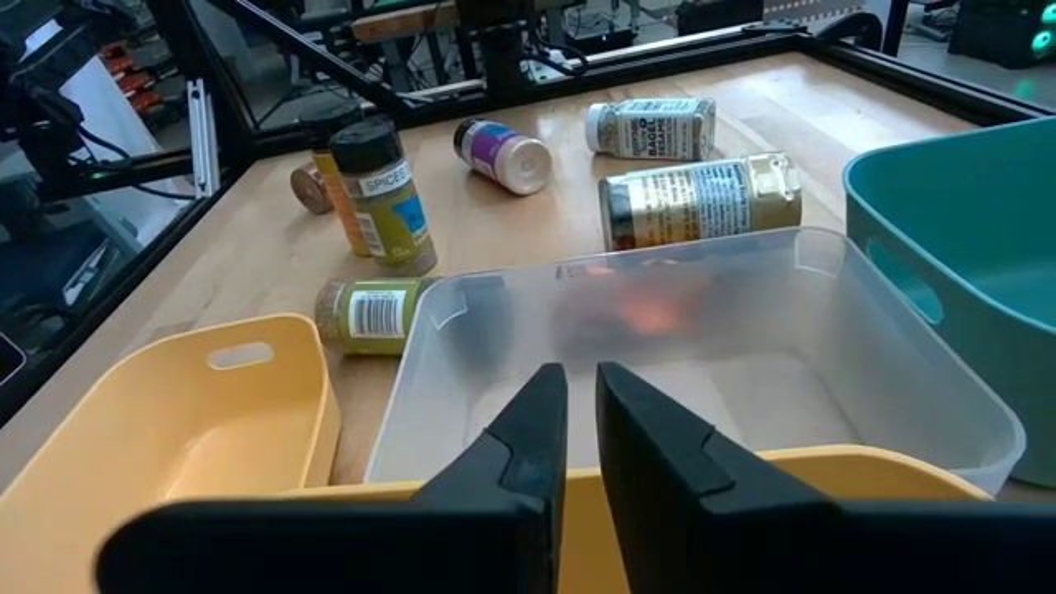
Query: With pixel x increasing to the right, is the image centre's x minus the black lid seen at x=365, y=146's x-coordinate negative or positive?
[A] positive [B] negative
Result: A
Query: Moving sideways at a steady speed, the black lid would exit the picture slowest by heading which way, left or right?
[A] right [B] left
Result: A
